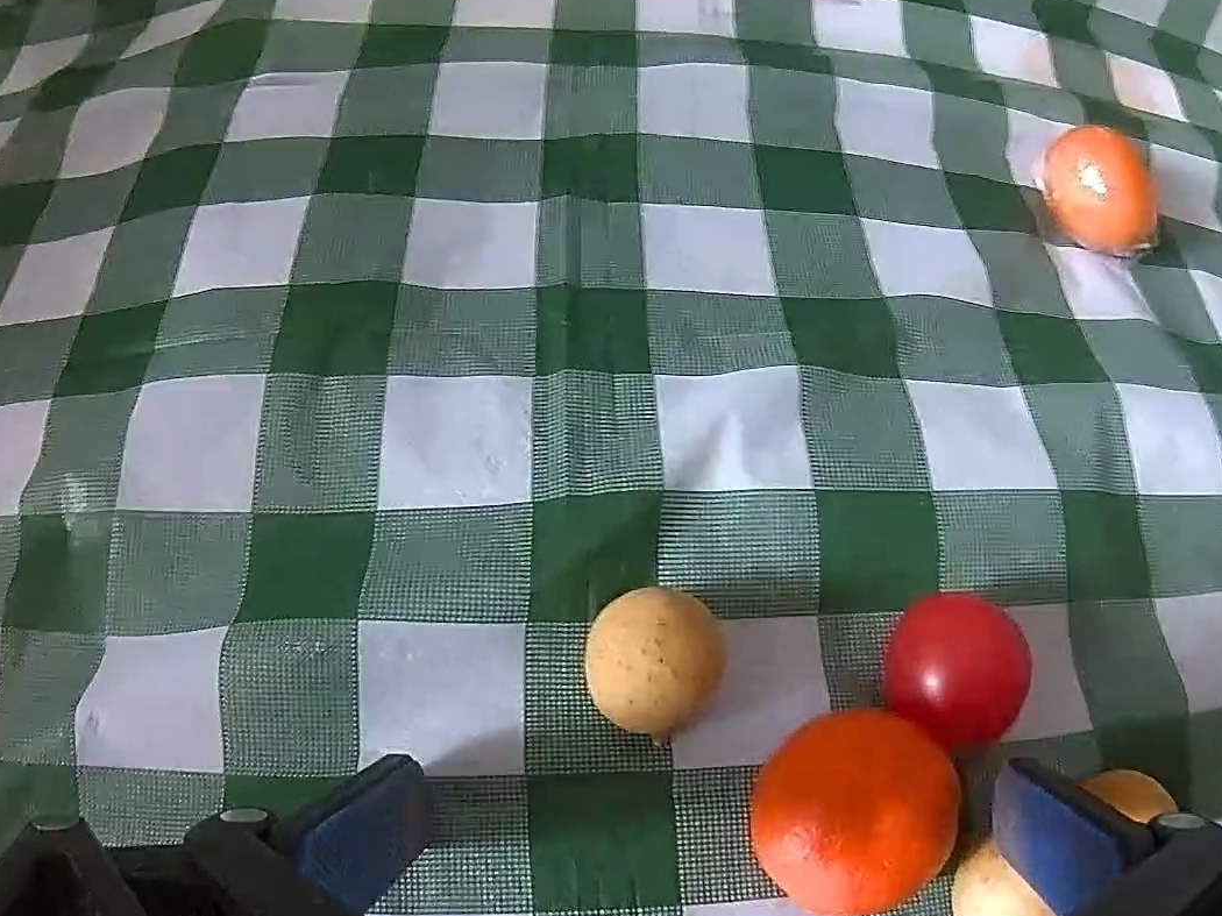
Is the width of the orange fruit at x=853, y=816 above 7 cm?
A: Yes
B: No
B: No
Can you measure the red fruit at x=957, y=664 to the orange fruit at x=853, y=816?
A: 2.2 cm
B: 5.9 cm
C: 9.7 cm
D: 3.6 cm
D: 3.6 cm
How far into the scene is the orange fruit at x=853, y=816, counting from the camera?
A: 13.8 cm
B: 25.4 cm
A: 13.8 cm
